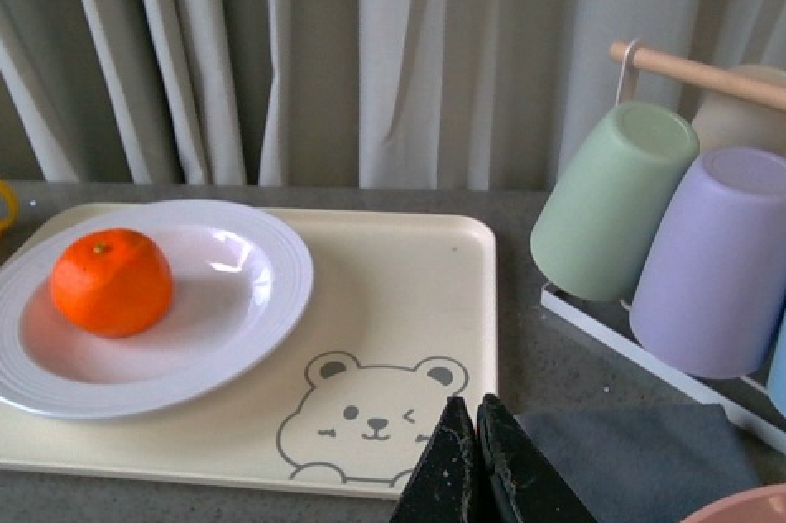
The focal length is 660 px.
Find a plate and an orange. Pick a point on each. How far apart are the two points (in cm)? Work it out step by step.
Plate: at (242, 267), depth ≈ 49.3 cm
Orange: at (110, 280), depth ≈ 41.6 cm
Gap in the image plane ≈ 6.4 cm
Depth gap = 49.3 - 41.6 = 7.7 cm
Straight-line distance = √(gap in the image plane² + depth gap²) = √(6.4² + 7.7²) = 10.0 cm
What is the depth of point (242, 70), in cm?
56.9
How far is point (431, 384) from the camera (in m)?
0.41
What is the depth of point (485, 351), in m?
0.43
